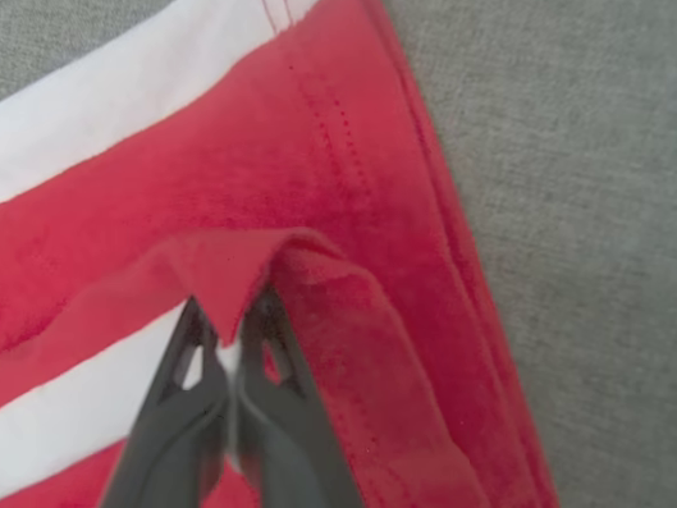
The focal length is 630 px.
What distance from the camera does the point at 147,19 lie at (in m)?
0.169

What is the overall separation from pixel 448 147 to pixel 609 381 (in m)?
0.063

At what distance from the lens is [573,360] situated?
156mm

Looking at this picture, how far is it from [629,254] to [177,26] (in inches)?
4.75

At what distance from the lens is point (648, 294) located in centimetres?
15.2

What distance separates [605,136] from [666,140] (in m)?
0.012

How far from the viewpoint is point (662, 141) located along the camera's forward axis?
149 mm

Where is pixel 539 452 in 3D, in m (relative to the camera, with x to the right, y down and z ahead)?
(0.044, 0.044, 0.156)

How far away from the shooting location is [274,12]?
157 mm

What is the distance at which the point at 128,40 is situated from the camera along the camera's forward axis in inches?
6.48

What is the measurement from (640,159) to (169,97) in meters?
0.111

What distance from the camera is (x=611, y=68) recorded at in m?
0.150

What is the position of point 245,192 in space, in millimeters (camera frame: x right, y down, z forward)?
(-21, -14, 145)

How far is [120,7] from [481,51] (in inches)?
4.02

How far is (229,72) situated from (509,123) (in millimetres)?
66

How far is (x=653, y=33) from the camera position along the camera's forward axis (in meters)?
0.148

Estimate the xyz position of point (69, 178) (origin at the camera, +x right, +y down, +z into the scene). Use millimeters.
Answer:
(-71, -20, 160)

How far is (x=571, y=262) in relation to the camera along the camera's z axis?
15.4cm
